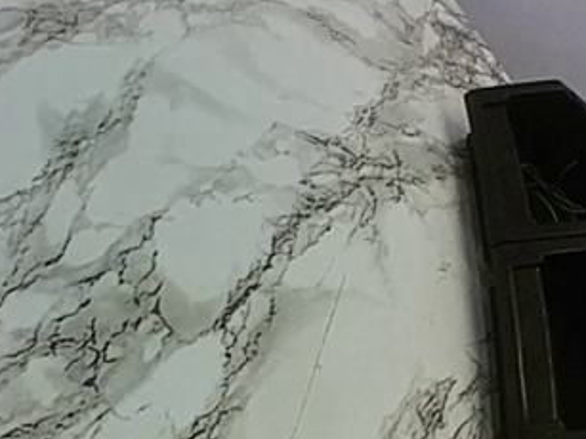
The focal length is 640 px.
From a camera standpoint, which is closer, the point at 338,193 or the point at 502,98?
the point at 338,193

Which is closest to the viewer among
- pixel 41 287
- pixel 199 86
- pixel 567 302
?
pixel 41 287

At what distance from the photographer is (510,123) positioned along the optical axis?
43.6cm

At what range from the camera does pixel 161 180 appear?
275 millimetres

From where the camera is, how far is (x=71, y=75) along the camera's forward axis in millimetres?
270

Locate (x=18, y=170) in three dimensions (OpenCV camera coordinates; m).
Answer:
(-0.106, -0.020, 0.235)

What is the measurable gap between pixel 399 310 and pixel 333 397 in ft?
0.233

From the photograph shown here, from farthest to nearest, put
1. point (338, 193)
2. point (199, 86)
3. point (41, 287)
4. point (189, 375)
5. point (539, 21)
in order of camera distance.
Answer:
point (539, 21) → point (338, 193) → point (199, 86) → point (189, 375) → point (41, 287)

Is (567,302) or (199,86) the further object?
(567,302)

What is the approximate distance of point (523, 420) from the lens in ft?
1.004

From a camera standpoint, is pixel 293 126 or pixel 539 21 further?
pixel 539 21

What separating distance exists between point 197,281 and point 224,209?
0.040 m

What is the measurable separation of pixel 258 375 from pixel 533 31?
466 mm

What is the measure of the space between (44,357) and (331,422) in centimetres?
12.8

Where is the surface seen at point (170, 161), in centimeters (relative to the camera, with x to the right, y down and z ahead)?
(-5.4, -2.6, 28.2)

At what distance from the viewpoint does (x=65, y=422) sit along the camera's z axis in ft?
0.671

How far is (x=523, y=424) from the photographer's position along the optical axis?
0.305 meters

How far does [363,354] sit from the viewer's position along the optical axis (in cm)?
30.2

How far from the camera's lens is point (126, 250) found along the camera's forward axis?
24.9 centimetres

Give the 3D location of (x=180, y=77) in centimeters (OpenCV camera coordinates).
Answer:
(-5.4, -7.0, 30.8)

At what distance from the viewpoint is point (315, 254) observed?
31.1 cm

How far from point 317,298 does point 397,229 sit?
8.1cm

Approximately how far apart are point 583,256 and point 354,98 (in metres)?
0.165
